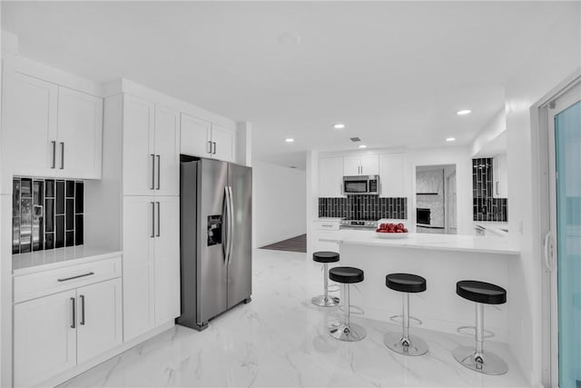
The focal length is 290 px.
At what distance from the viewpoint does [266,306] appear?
3.63 m

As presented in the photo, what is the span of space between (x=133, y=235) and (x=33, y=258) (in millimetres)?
700

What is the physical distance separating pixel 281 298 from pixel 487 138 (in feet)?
11.8

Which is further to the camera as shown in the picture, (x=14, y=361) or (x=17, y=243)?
(x=17, y=243)

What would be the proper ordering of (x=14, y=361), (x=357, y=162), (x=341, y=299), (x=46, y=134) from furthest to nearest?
(x=357, y=162) → (x=341, y=299) → (x=46, y=134) → (x=14, y=361)

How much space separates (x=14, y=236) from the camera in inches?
94.3

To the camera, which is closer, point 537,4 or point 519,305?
point 537,4

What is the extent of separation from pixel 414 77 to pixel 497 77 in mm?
719

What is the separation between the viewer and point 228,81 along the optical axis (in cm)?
261

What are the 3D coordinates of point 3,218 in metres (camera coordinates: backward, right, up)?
(-1.79, -1.76, -0.15)

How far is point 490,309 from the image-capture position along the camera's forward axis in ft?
9.21

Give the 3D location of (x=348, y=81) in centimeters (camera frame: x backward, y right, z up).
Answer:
(-261, 51, 100)

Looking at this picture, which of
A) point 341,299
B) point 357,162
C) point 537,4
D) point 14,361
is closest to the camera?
point 537,4

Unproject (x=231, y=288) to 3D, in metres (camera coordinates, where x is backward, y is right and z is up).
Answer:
(-3.38, -0.69, -1.09)

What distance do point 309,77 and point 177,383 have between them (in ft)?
8.55

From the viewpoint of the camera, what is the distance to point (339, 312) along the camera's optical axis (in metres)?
3.43

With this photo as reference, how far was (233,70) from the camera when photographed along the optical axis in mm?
2393

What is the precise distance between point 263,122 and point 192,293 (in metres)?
2.31

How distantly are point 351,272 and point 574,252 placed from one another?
1.66 m

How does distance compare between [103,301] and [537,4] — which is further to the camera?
[103,301]

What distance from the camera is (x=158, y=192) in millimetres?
2867

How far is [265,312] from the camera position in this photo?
3.46 metres

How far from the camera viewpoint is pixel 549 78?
1.82m
